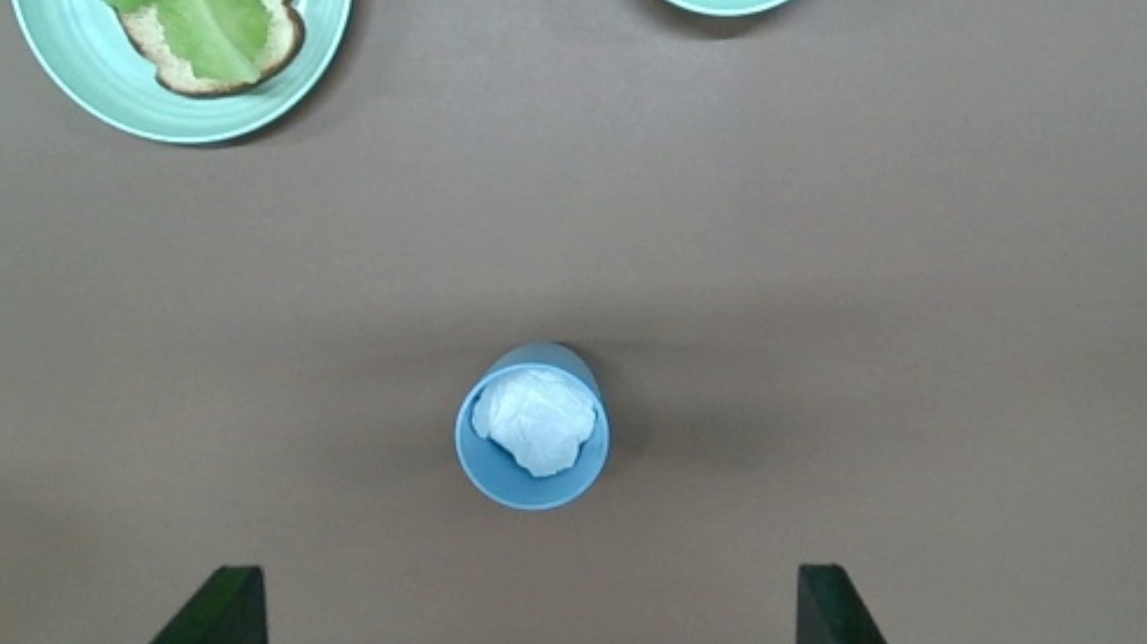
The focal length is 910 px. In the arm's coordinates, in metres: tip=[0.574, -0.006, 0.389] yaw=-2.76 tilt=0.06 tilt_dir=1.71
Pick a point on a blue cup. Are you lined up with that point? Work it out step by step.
Blue cup: at (499, 477)
Where the gripper would land: (583, 253)
Gap right in the image ≈ -0.047 m
Gap up in the image ≈ -0.110 m
Image right, in the arm's axes = (cos(yaw), sin(yaw)) = (cos(-2.76), sin(-2.76)) = (-0.928, -0.372)
Image up, in the arm's axes = (-sin(yaw), cos(yaw)) = (0.372, -0.928)
Move = gap right · image right + gap up · image up = -0.047 · (-0.928, -0.372) + (-0.110) · (0.372, -0.928) = (0.003, 0.120) m
New position = tip + move = (0.574, -0.006) + (0.003, 0.120) = (0.577, 0.114) m
Distance to move = √(0.003² + 0.120²) = 0.120 m
Lined up (within 0.02 m)? 0.120 ≥ 0.02, so no
